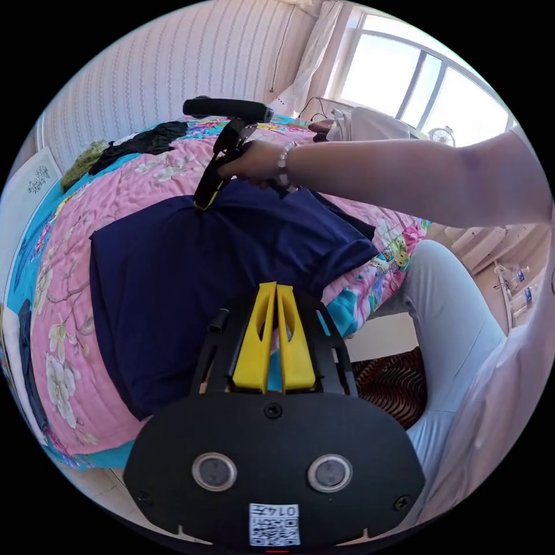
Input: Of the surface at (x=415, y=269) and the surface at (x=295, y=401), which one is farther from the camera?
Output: The surface at (x=415, y=269)
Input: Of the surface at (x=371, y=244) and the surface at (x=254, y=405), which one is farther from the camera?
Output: The surface at (x=371, y=244)
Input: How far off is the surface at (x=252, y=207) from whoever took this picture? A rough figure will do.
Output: Around 308 mm
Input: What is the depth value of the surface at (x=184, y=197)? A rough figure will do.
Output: Around 296 mm
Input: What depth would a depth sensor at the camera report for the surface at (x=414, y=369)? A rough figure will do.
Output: Around 277 mm
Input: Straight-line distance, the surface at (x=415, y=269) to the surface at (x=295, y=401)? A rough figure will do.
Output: Around 517 mm
